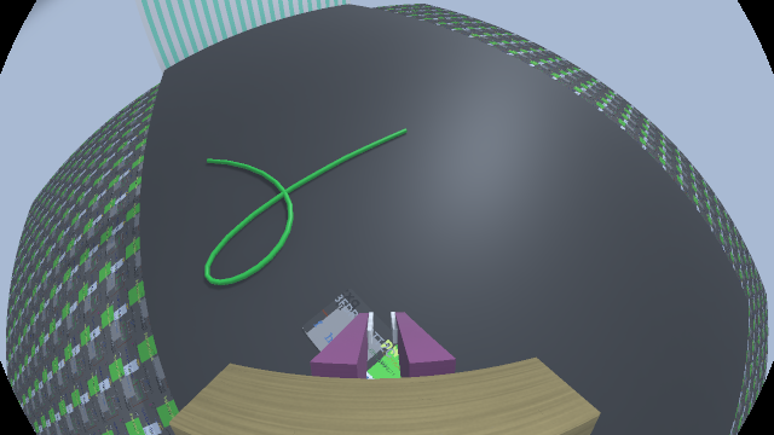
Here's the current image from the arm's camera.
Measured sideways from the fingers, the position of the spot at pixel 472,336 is 7.4 cm right.
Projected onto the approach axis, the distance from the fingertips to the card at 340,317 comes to 5.7 cm.
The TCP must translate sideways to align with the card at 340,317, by 3.3 cm left.
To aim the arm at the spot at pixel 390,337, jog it 0.6 cm right and 3.6 cm down.
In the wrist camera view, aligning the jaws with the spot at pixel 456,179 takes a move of 8.4 cm right and 10.2 cm up.
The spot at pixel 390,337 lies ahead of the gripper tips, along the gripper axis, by 4.7 cm.
